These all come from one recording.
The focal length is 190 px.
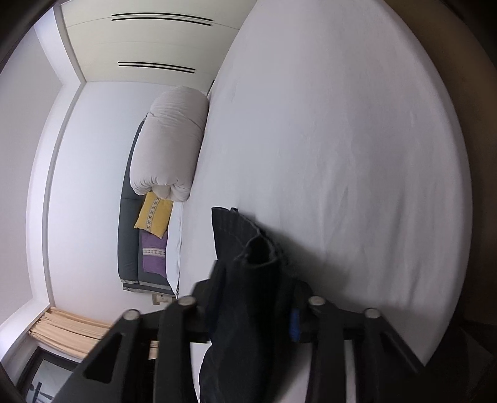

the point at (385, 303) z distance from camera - 3 inches
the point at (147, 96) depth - 95 inches
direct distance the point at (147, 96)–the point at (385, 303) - 130 inches
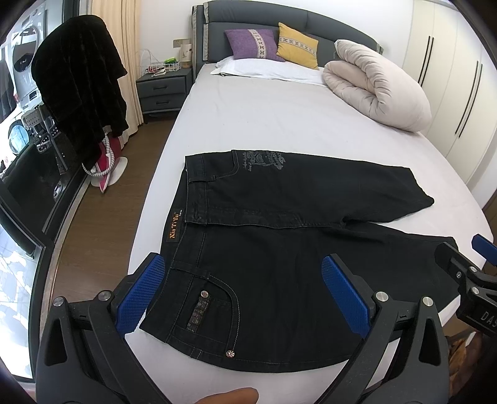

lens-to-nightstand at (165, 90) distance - 58 inches
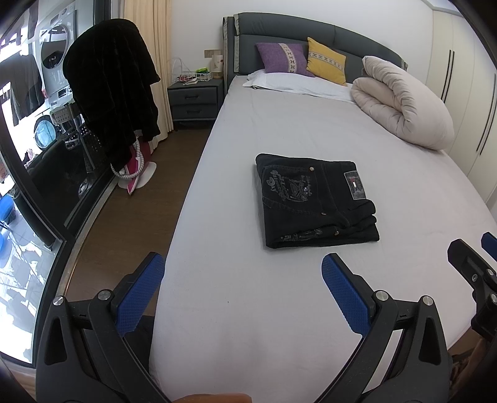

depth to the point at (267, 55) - 49 inches
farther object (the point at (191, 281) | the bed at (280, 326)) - the point at (191, 281)
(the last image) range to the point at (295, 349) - 8 inches
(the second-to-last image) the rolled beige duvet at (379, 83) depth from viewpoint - 29 inches
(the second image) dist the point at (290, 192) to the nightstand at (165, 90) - 67 inches
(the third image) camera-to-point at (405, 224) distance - 14 inches
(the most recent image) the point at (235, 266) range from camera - 12 inches
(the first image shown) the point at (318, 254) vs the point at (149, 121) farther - the point at (149, 121)
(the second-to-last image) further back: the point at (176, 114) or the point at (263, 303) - the point at (176, 114)
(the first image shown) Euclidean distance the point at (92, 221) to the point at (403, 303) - 108 inches
